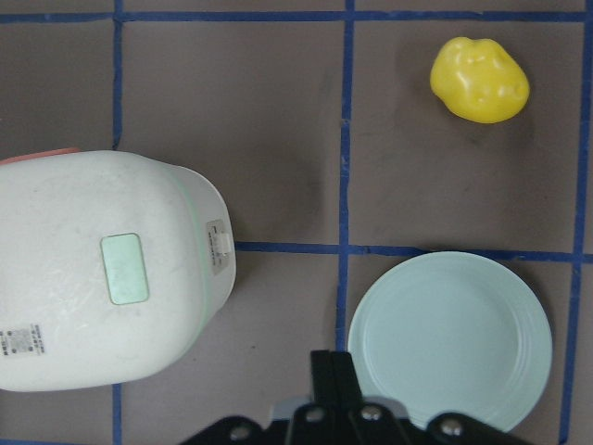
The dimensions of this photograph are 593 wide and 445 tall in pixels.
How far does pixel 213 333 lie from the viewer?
47.1 centimetres

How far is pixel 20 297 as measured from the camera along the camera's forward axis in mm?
281

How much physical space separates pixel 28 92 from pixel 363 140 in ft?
1.21

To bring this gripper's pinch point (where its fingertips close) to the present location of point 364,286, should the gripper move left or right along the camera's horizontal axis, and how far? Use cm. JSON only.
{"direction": "right", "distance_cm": 5.6}

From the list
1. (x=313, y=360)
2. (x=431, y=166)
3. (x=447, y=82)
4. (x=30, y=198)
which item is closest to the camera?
(x=313, y=360)

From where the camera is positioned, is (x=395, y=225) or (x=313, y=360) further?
(x=395, y=225)

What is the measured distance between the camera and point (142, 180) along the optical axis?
0.28 meters

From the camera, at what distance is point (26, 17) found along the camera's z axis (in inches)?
18.18

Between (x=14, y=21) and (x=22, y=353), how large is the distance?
37.6 centimetres

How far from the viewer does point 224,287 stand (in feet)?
1.27

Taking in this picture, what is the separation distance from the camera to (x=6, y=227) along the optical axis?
0.918 feet

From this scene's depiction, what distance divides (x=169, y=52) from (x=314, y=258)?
0.880ft

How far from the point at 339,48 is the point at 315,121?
0.08 m

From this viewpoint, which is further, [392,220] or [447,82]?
[392,220]

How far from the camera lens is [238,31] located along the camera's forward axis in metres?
0.45

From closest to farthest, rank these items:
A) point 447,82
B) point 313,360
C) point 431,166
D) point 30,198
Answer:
point 313,360 < point 30,198 < point 447,82 < point 431,166

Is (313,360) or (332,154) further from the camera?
(332,154)

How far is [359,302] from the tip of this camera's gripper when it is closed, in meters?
0.30

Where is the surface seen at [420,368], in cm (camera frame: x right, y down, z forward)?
(12.5, 15.7, 45.2)

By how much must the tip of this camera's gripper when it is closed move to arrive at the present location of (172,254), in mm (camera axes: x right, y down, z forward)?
(-97, -37, 124)

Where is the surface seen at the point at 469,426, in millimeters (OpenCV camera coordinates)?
(41, 51, 105)

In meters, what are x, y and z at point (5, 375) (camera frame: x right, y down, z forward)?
(-0.200, 0.105, 0.286)

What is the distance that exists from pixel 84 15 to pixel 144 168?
281 mm

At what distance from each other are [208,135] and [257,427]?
0.39 m

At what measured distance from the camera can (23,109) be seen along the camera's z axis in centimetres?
46.7

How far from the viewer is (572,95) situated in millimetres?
431

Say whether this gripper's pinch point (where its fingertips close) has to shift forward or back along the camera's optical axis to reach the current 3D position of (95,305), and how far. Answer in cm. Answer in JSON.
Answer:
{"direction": "forward", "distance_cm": 12.1}
